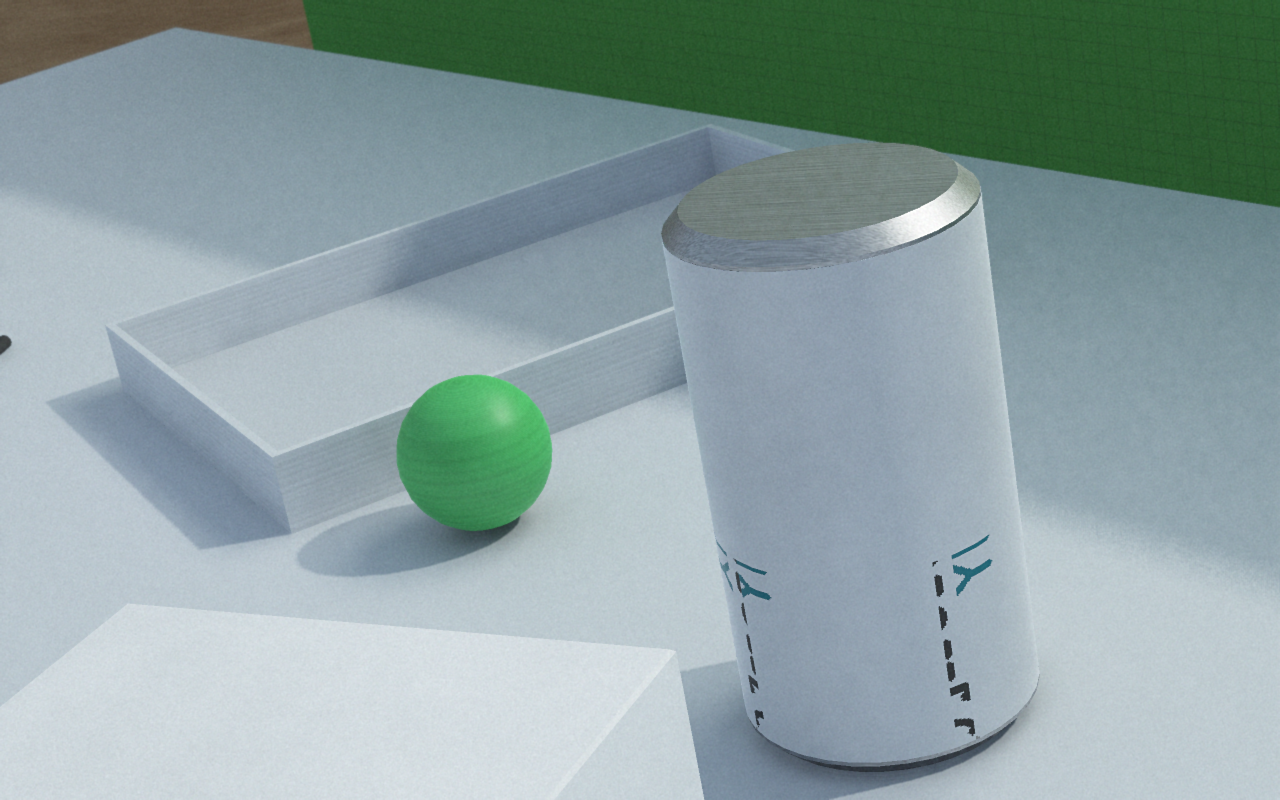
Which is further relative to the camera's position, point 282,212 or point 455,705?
point 282,212

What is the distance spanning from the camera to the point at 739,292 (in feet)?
1.501

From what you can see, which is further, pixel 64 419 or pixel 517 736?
pixel 64 419

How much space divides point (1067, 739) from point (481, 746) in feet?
0.526

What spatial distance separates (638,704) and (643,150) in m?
0.493

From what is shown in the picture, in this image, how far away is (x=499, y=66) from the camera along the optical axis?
126.1cm

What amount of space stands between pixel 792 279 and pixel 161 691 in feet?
0.467

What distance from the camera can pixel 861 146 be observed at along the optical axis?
1.637ft

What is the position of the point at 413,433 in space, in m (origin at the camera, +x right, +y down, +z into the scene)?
(-0.061, 0.009, 0.626)

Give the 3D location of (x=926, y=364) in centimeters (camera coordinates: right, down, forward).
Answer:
(5.7, -0.7, 46.1)

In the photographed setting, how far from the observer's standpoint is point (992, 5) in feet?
3.153

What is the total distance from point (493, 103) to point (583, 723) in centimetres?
69.8

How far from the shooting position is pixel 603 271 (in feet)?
2.674

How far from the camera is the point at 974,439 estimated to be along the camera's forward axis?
474mm

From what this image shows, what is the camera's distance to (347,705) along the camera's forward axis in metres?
0.411

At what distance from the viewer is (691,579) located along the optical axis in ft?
1.954

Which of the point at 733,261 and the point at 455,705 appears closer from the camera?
the point at 455,705
